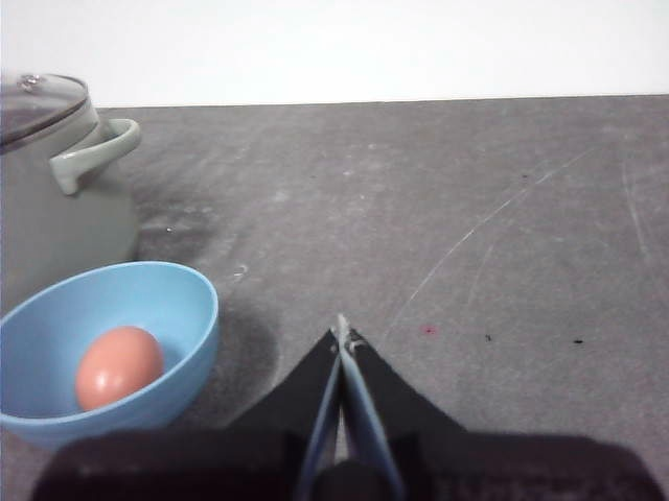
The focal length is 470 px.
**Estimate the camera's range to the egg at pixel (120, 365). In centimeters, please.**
25.2 centimeters.

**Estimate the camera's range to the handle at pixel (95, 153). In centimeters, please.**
28.9 centimeters.

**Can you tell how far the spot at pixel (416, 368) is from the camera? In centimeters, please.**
28.5 centimeters.

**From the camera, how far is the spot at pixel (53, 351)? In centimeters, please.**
27.7 centimeters.

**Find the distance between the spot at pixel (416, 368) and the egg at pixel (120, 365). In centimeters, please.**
16.6 centimeters.

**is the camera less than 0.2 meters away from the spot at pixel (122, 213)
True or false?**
False.

